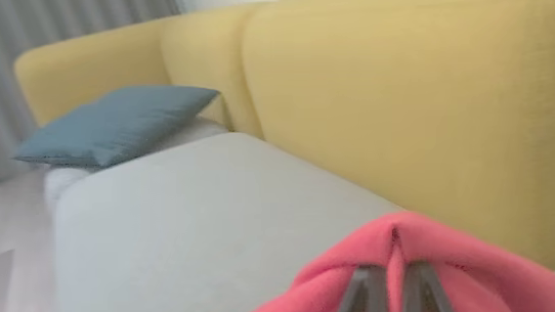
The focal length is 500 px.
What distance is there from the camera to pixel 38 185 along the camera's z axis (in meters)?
3.058

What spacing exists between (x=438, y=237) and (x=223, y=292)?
60.5cm

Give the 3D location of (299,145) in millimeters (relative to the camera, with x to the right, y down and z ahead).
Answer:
(59, -25, 1317)

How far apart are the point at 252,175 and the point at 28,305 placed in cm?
98.1

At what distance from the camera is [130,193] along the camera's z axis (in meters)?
1.192

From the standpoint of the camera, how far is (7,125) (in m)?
3.439

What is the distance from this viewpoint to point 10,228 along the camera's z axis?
8.107 feet

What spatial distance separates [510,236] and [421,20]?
1.112 feet

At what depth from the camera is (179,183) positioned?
3.864 feet

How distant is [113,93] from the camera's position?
6.166ft

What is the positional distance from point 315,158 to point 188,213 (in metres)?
0.373

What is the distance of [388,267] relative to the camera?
0.094 m

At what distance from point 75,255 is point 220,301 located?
0.440 metres

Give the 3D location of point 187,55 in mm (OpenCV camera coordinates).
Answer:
(-331, -381, 2151)

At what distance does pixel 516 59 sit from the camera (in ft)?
1.860

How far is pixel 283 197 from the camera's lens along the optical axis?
0.943 meters

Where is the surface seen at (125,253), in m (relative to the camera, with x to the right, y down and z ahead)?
(-0.247, 0.164, 0.887)

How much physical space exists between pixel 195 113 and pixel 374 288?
1.681 metres
